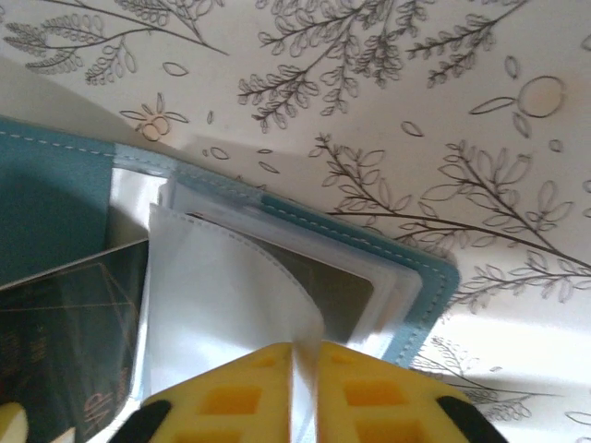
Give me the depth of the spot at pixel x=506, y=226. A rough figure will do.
9 centimetres
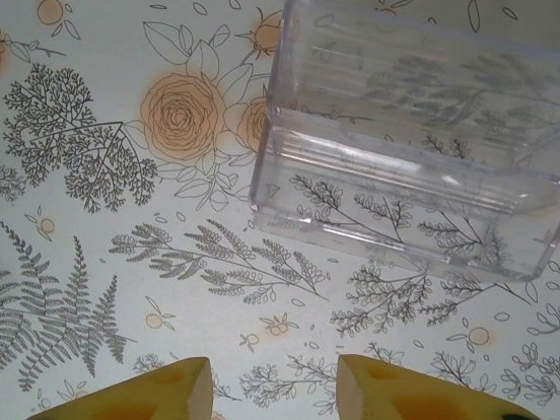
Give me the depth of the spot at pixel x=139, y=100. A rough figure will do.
18 centimetres
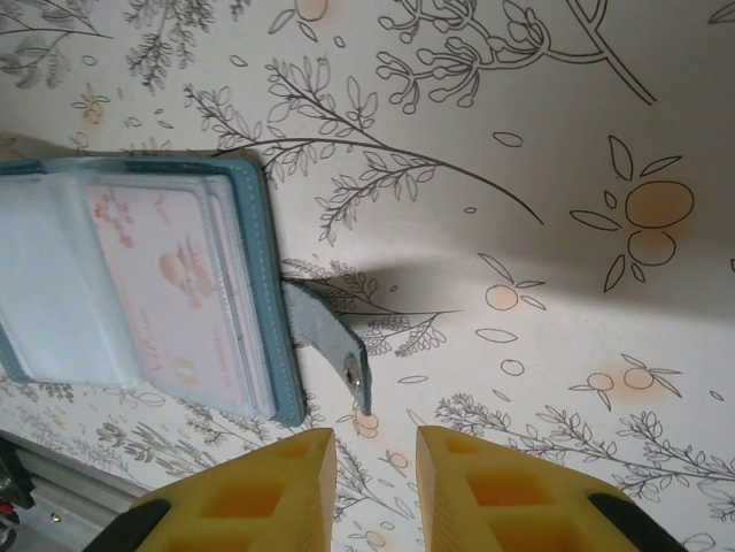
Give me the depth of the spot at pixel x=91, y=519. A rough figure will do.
33 centimetres
